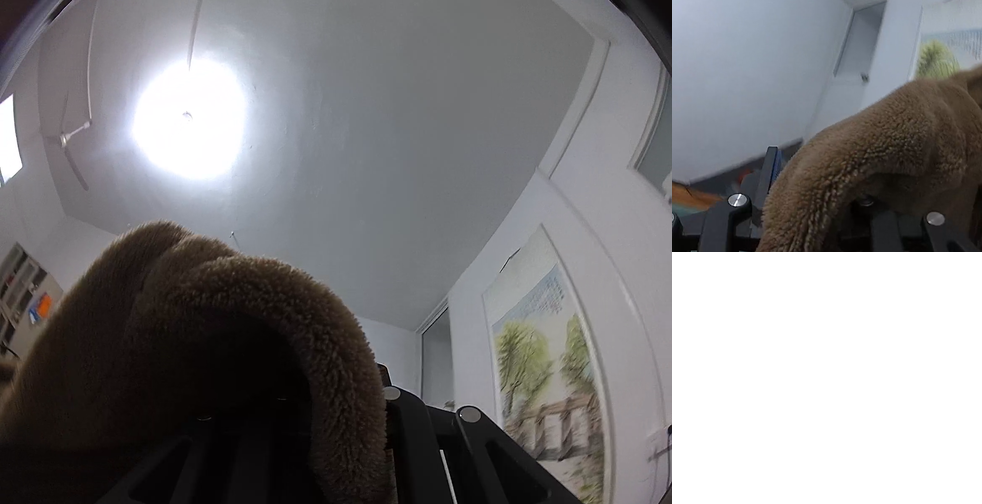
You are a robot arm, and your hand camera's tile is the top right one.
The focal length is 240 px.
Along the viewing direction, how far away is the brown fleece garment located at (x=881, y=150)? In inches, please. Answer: 3.0 in
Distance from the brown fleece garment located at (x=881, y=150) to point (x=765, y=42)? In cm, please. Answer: 252.5 cm
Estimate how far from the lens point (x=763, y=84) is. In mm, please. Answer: 2412 mm
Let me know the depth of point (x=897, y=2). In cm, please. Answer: 225.2 cm
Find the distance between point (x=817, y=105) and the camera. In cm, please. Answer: 286.4 cm
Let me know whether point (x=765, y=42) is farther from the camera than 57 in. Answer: yes
